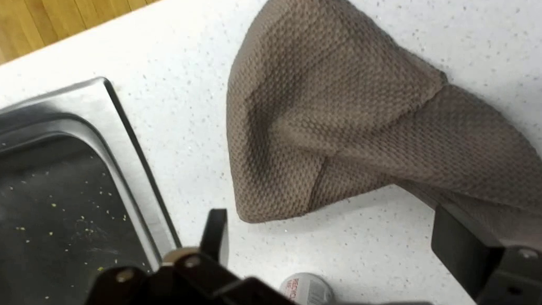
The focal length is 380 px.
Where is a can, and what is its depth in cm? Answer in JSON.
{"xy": [305, 289], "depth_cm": 38.3}
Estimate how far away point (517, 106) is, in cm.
30.4
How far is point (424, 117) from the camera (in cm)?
29.8
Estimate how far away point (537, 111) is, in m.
0.302
